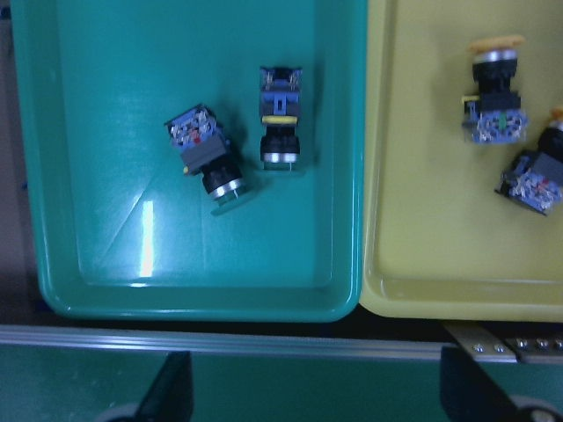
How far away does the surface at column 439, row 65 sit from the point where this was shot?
I'd say 31.1cm.
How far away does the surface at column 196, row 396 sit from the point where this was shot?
I'd say 28.8cm.
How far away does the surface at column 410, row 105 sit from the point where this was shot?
I'd say 31.6cm.
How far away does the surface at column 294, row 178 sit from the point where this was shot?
I'd say 32.2cm.
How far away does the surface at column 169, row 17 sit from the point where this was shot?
I'd say 30.4cm.
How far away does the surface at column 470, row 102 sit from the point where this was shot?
I'd say 30.1cm.
